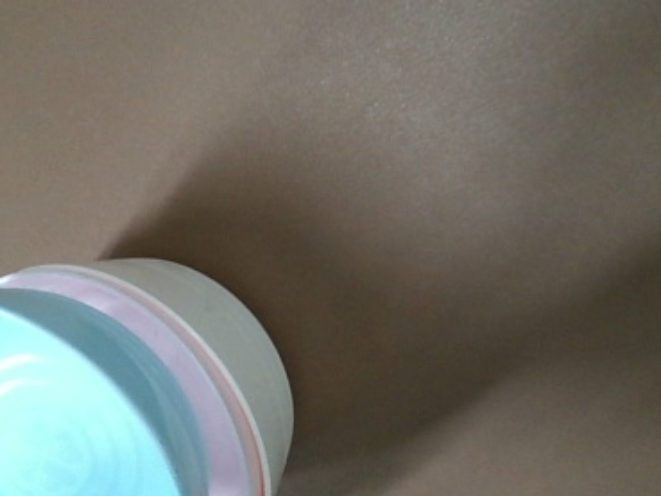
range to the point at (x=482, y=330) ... 20.0 centimetres
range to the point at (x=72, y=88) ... 22.7 centimetres
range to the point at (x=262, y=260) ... 21.9 centimetres
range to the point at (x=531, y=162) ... 18.5 centimetres
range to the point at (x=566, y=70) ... 17.7 centimetres
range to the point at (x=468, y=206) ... 19.3 centimetres
